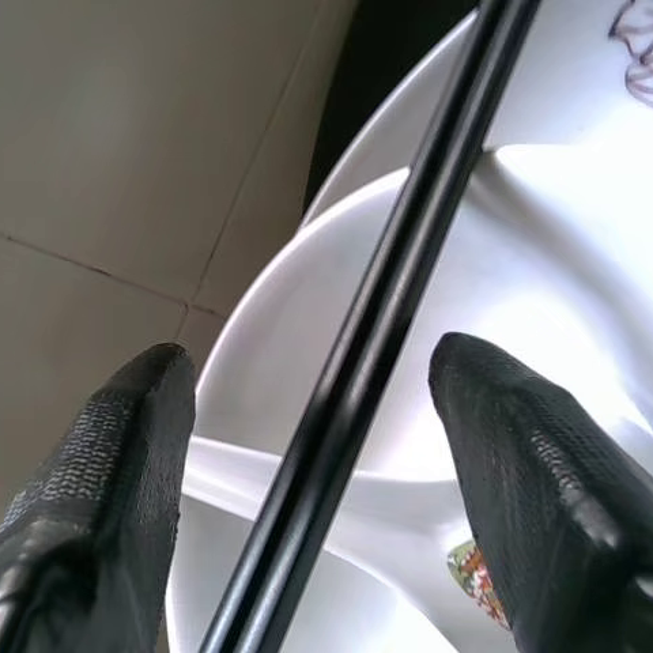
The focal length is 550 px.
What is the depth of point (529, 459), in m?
0.068
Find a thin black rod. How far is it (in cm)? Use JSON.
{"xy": [282, 550], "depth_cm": 9.7}
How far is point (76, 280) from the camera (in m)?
0.243
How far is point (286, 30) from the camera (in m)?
0.253
